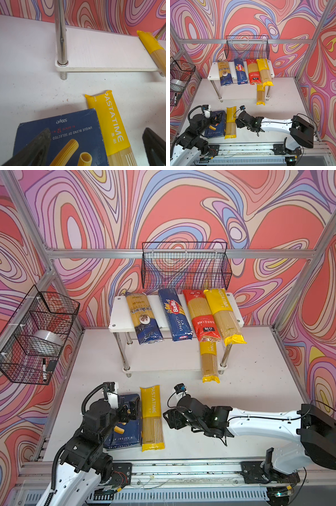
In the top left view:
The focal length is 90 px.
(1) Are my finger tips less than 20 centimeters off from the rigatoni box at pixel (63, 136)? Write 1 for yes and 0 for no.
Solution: 1
